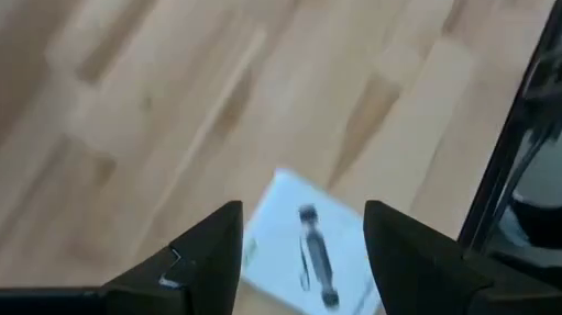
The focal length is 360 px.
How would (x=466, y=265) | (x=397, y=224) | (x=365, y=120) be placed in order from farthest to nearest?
1. (x=365, y=120)
2. (x=397, y=224)
3. (x=466, y=265)

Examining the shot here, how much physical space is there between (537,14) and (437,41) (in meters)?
0.128

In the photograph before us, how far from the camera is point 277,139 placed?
0.296m

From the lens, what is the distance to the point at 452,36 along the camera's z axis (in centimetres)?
34.5

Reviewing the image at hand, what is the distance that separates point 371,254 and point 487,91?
0.316 metres

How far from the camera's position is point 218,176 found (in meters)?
0.283

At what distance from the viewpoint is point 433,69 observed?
33.6cm

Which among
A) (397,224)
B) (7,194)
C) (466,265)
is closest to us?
(466,265)

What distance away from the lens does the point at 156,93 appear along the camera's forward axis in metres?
0.280

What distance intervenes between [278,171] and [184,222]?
84mm

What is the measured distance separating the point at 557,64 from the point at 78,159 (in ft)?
1.468

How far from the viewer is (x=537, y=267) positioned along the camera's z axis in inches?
12.75

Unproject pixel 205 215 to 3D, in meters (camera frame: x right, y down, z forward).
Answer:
(-0.059, 0.045, 0.277)

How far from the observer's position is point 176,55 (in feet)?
0.942

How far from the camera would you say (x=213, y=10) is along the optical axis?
0.298 m

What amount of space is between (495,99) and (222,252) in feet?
1.167

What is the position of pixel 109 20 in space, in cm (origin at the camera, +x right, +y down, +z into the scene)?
(-13.6, -10.9, 27.9)

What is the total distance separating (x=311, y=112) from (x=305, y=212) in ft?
0.279

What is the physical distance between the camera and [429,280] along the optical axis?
6.9 centimetres

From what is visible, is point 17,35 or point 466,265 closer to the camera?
point 466,265

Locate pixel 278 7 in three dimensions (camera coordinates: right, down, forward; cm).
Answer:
(-0.2, -13.2, 31.1)

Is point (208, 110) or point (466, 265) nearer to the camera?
point (466, 265)

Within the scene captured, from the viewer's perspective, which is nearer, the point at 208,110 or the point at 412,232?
the point at 412,232
